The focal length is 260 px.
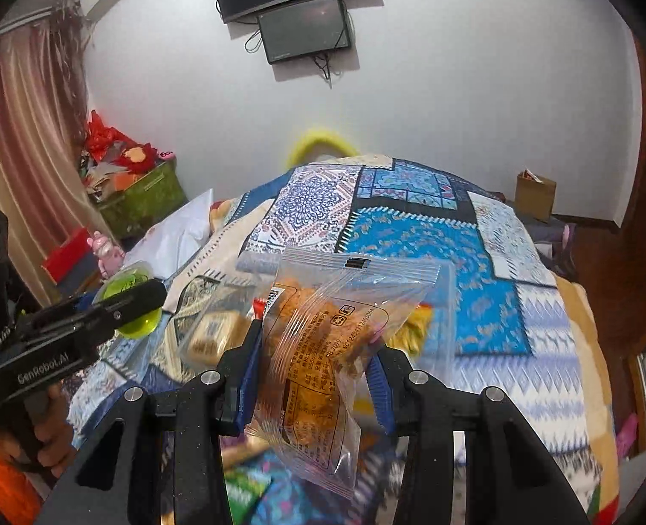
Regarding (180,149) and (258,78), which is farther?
(180,149)

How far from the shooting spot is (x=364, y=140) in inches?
47.56

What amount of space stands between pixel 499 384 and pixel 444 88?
49.04 inches

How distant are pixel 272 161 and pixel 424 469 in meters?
1.503

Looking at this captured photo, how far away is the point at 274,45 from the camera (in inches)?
34.36

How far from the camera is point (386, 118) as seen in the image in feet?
3.637

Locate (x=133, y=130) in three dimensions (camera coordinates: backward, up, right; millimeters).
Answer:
(-1310, 929, -1302)

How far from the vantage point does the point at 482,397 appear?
63 mm

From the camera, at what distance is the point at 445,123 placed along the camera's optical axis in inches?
41.30

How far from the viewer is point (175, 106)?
119.3 centimetres

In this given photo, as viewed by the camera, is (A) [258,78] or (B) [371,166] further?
(A) [258,78]

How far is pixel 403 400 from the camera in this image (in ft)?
0.221

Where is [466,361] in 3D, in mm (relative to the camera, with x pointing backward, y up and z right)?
(-229, -101, 149)

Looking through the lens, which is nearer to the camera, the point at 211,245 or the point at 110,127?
the point at 211,245

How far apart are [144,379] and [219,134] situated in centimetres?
141.0

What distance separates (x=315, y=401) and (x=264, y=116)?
1416 mm

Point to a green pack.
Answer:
[241,493]

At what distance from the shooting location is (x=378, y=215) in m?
0.425

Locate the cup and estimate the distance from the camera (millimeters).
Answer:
[143,325], 133 millimeters
